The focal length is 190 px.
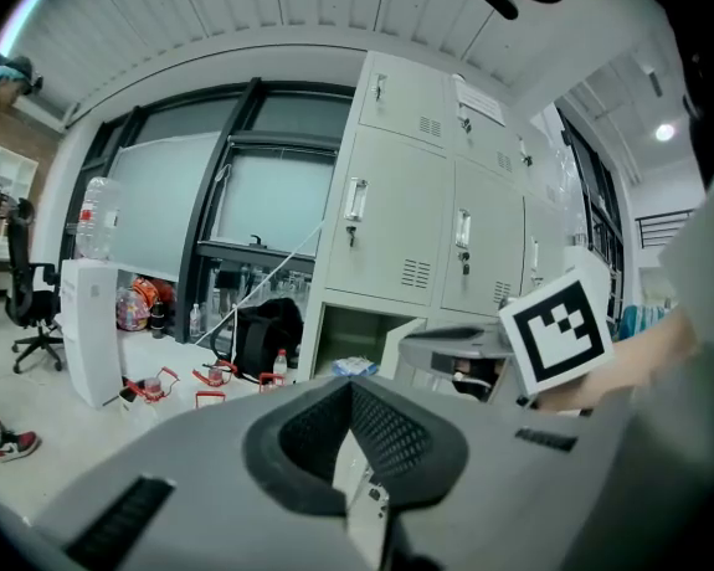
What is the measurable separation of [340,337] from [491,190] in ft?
2.60

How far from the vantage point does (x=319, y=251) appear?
40.7 cm

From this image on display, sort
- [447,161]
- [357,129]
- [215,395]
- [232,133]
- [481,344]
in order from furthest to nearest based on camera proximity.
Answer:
[232,133], [215,395], [447,161], [357,129], [481,344]

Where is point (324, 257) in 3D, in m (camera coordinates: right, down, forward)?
(-0.072, -0.063, 0.409)

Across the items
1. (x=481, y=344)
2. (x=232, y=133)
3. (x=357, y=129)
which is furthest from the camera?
(x=232, y=133)

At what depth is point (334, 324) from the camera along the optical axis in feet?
2.68

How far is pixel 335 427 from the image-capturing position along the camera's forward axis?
0.295ft

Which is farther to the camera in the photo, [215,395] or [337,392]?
[215,395]

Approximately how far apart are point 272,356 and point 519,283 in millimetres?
1046

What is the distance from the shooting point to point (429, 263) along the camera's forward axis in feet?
1.45

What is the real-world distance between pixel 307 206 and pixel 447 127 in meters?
0.94

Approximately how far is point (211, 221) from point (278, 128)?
0.91m

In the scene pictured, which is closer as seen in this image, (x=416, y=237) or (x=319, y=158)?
(x=416, y=237)

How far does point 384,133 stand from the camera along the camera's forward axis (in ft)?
1.39

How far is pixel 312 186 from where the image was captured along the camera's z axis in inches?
45.46

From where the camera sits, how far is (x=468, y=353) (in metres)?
0.14

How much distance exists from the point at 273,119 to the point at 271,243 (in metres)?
1.11

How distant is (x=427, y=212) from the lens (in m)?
0.44

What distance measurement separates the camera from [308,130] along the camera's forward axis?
1.18 metres

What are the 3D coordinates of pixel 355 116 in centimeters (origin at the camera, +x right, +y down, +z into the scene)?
(0.2, -46.8, 41.1)

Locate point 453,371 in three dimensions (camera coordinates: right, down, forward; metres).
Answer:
(0.087, 0.077, 0.149)

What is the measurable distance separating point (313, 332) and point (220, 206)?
125.9 centimetres

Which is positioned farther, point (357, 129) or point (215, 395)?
point (215, 395)
